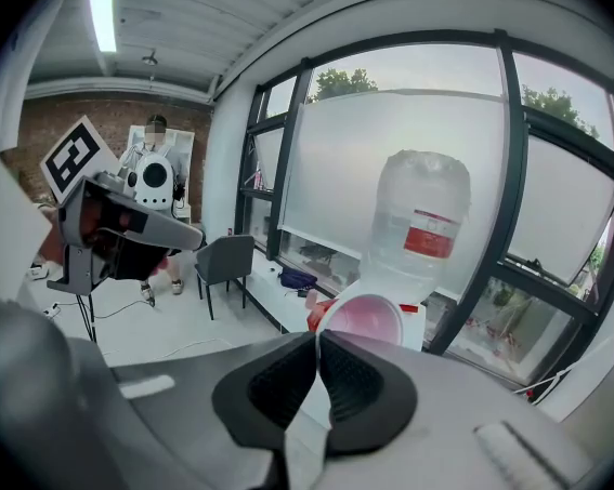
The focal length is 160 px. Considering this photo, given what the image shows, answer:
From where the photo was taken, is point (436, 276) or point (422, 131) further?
point (422, 131)

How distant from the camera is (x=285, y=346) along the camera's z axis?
3.23 inches

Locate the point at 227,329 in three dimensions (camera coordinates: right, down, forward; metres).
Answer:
(-0.682, 0.713, 1.235)

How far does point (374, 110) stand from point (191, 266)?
8.662ft

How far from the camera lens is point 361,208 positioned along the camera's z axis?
3.599 feet

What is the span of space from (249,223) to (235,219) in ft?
0.711

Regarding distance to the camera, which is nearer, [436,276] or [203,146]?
[436,276]

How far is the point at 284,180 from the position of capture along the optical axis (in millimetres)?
1560

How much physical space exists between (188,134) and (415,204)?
10.788 ft

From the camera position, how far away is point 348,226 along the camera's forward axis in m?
1.186

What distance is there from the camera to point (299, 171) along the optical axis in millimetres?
1475

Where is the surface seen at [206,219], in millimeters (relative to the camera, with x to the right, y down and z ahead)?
(-1773, -463, 2645)

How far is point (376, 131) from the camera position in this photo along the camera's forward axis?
0.938 metres

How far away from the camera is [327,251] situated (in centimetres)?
140.8

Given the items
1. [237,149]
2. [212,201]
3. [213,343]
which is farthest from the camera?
[212,201]

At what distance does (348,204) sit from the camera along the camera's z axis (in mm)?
1168

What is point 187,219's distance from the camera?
2.262m

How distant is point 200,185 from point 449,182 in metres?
3.428

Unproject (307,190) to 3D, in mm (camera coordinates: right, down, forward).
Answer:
(-3, -489, 1438)

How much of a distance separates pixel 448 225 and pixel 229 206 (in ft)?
8.053

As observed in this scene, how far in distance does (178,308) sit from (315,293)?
1323 millimetres

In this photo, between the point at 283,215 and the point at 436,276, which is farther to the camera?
the point at 283,215

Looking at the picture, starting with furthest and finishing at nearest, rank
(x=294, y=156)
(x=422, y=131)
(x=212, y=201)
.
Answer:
(x=212, y=201), (x=294, y=156), (x=422, y=131)
